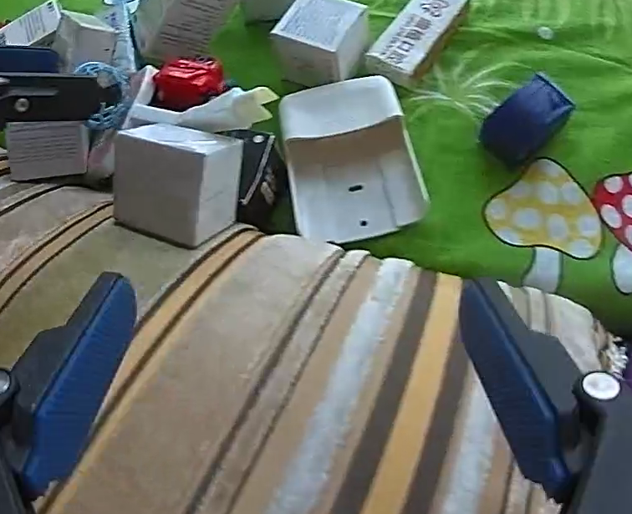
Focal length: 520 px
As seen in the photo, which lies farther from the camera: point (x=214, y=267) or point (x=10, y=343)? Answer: Point (x=214, y=267)
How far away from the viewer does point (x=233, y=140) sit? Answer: 209 millimetres
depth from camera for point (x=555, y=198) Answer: 246 millimetres
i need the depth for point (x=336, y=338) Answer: 170 millimetres
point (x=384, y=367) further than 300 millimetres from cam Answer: No
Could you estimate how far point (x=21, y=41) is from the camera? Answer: 282 millimetres
